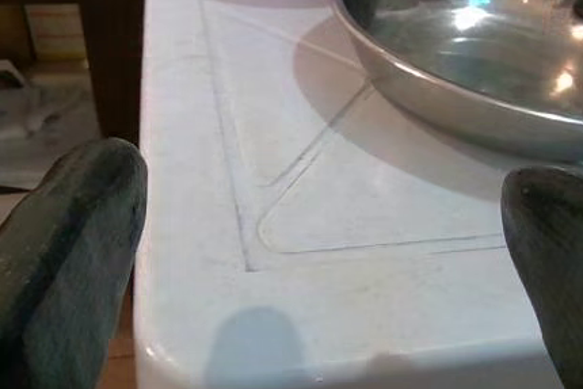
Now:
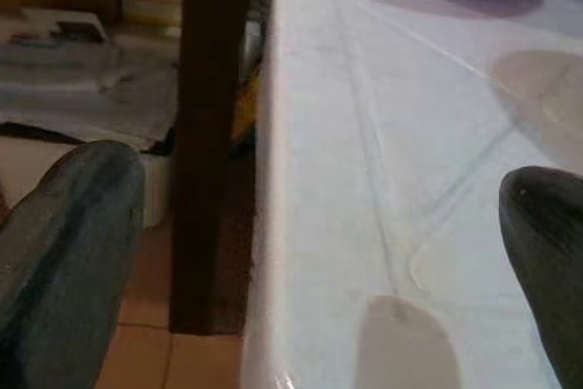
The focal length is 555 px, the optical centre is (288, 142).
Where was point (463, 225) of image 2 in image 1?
[308, 188]
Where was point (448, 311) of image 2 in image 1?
[291, 259]
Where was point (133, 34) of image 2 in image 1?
[51, 73]
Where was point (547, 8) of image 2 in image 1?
out of view
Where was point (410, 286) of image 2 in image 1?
[258, 246]
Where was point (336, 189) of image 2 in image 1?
[197, 177]
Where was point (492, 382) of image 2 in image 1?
[325, 308]
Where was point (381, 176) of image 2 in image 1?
[237, 160]
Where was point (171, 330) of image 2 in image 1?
hidden
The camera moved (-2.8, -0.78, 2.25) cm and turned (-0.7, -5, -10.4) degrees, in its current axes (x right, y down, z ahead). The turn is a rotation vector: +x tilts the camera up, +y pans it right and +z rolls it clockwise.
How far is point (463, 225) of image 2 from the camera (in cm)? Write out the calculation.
Same point in image 1: (308, 188)
Lens distortion: small
Corrected for the turn = (308, 188) rotated by (0.7, 5, 10.4) degrees = (348, 189)
Disparity in x = 348 − 463 = -115 px
Pixels from centre = 348 − 288 = 60 px
Depth = (focal length × move right − pixels from centre × move ahead) ÷ disparity = (555 × (-2.8) − 60 × 2.25) ÷ (-115) = (-1554 − 135) ÷ (-115) = -1689 ÷ (-115) = 14.7 cm
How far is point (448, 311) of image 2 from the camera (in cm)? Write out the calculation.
Same point in image 1: (291, 259)
Lens distortion: small
Corrected for the turn = (291, 259) rotated by (0.7, 5, 10.4) degrees = (319, 255)
Disparity in x = 319 − 448 = -129 px
Pixels from centre = 319 − 288 = 31 px
Depth = (focal length × move right − pixels from centre × move ahead) ÷ disparity = (555 × (-2.8) − 31 × 2.25) ÷ (-129) = (-1554 − 69.75) ÷ (-129) = -1623.75 ÷ (-129) = 12.6 cm
